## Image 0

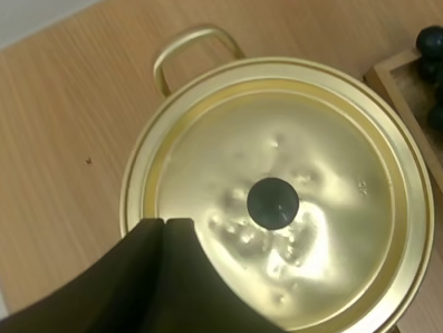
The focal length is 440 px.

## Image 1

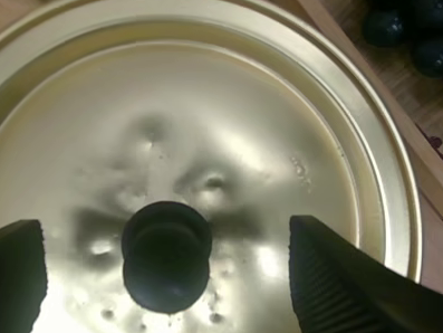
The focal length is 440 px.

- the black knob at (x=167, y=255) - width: 2.3 centimeters
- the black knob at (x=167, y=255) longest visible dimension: 3.3 centimeters
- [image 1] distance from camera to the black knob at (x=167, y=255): 11.3 centimeters
